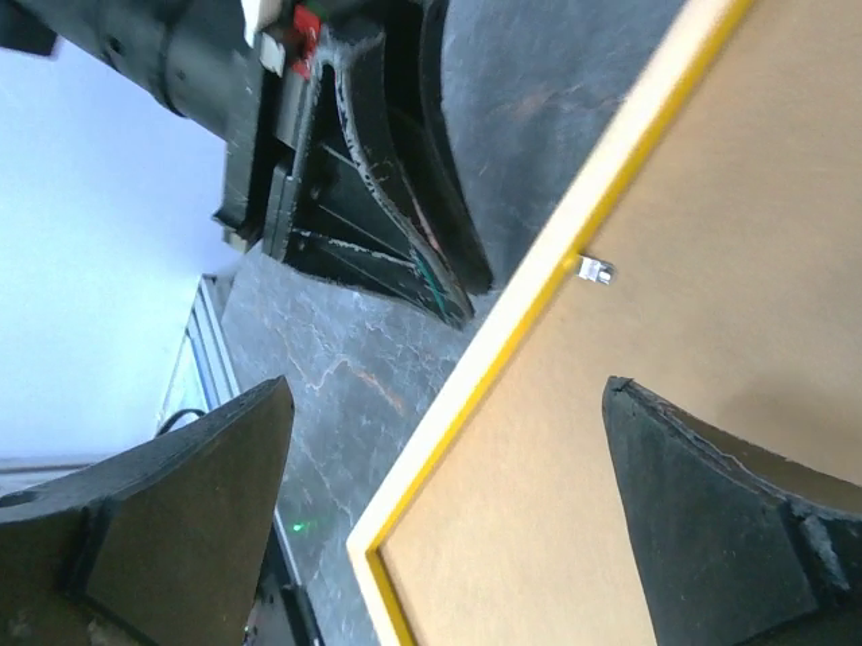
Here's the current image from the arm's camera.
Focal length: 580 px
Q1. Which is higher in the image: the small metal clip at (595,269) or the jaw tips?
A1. In the image, the small metal clip at (595,269) appears higher than the jaw tips.

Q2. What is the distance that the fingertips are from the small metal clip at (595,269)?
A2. 0.087 m in a straight line.

